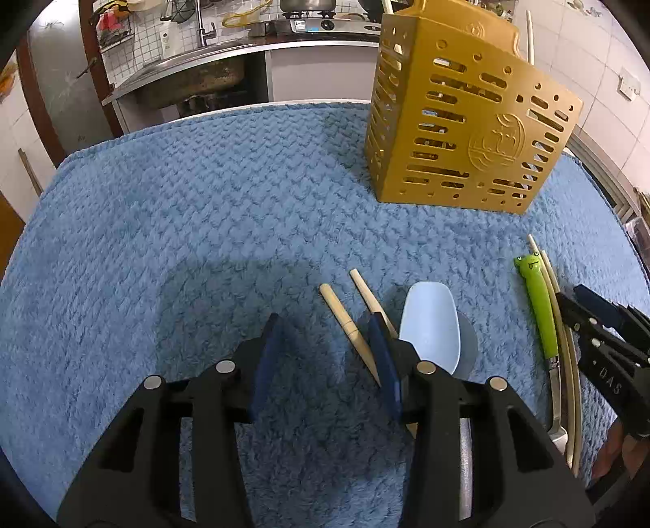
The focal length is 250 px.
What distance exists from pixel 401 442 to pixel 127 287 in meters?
0.186

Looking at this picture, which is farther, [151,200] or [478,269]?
[151,200]

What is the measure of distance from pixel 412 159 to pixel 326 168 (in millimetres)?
74

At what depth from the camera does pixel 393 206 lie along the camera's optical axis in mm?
173

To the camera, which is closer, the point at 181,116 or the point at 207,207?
the point at 207,207

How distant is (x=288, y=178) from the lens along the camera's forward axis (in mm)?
186

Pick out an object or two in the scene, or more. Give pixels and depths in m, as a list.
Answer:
- light blue spoon [431, 325]: 0.105 m
- yellow slotted utensil holder [467, 122]: 0.116 m
- sink [195, 77]: 0.643 m
- blue towel [183, 211]: 0.166 m

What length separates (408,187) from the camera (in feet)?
0.534

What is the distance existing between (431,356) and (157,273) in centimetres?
16.4

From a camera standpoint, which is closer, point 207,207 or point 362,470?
point 362,470

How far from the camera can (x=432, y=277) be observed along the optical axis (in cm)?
14.2

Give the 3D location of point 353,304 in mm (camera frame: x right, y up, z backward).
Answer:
(15, -24, -132)

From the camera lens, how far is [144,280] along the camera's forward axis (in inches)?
5.23

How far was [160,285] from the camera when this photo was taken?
5.20 inches

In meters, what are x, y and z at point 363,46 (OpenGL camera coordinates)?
(0.153, 0.845, -0.723)

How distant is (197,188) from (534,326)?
273 millimetres

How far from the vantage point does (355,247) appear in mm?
152

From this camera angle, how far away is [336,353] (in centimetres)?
11.7
